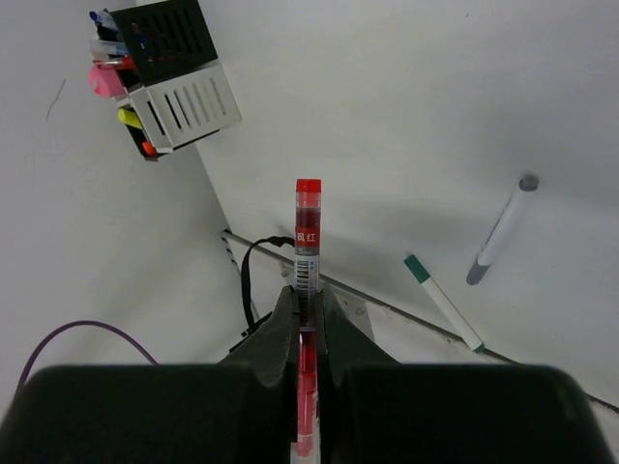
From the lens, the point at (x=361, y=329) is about 21.4 in away.
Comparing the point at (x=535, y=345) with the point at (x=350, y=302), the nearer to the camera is the point at (x=535, y=345).
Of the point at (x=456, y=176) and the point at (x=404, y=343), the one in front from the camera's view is the point at (x=456, y=176).
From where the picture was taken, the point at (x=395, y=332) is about 19.7 in away.
